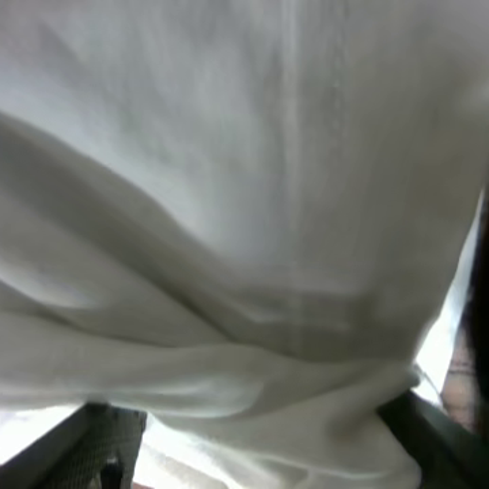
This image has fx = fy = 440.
Report the depth value at the white cloth at pixel (156, 184). In cm, please.
7.5
Horizontal and vertical move so the jaws point at the white cloth at pixel (156, 184)? In cm, please. Count right and up as positive.
(-1.7, +4.9)
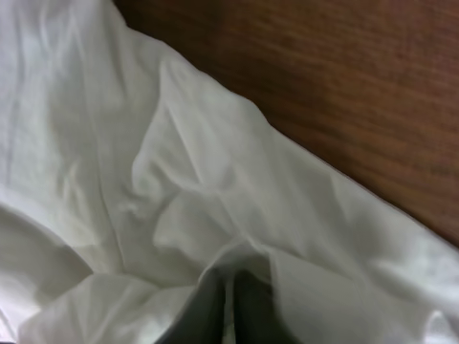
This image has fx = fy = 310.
Report the depth value at the white cloth at pixel (108, 166). In cm, please.
12.1
Horizontal and vertical move so the jaws point at the white cloth at pixel (108, 166)? In cm, please. Positive means right and up.
(-4.7, +2.2)
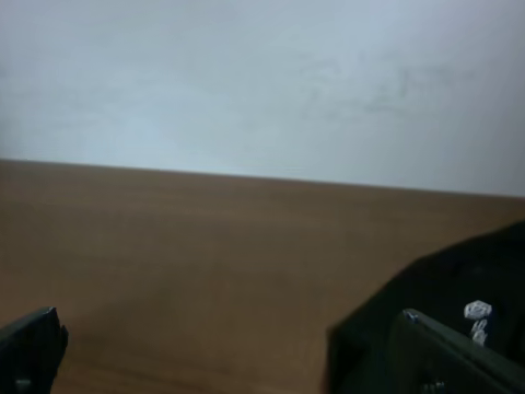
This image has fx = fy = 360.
Report the depth value at the black garment at pixel (510, 268). In cm, please.
38.5
